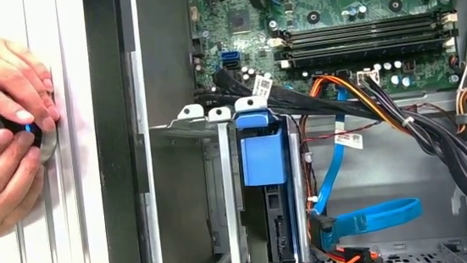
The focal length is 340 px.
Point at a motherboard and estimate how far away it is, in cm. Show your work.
Pixel: (289, 13)
Endpoints: (191, 17), (455, 17)
Size in the image = 455 - 191 = 264 px
Actual size ~ 23.8 cm
Distance = focal length * actual size / size in the image = 340 * 23.8 / 264 = 30.7 cm
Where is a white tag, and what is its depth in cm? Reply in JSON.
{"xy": [349, 140], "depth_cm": 26.9}
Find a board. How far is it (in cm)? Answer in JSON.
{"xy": [226, 25], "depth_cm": 32.6}
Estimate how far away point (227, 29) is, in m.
0.33
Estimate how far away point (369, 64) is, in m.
0.30
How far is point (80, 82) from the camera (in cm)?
36.9
